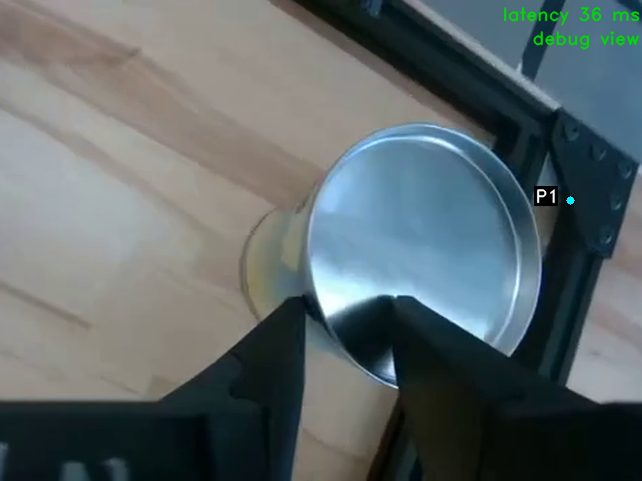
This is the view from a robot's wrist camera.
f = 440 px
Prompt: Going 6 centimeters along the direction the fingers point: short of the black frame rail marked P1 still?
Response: yep

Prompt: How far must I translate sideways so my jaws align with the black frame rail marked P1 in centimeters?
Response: 13.1 right

